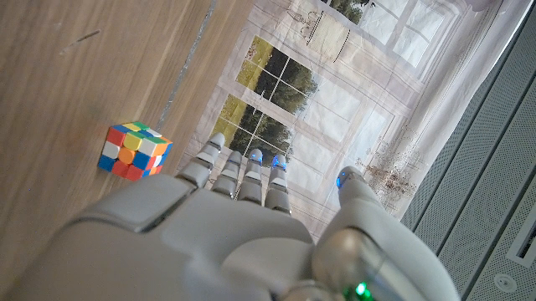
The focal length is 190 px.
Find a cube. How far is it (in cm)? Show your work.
Pixel: (136, 149)
Opposite edges: (125, 177), (145, 125)
Size in pixels = √((145 − 125)² + (177 − 125)²) = 56 px
True size ≈ 7.4 cm
Distance = focal length × true size ÷ size in pixels = 190 × 7.4 ÷ 56 = 25.1 cm
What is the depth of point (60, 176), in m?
0.194
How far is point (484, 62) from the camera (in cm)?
68.0
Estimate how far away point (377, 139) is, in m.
0.689
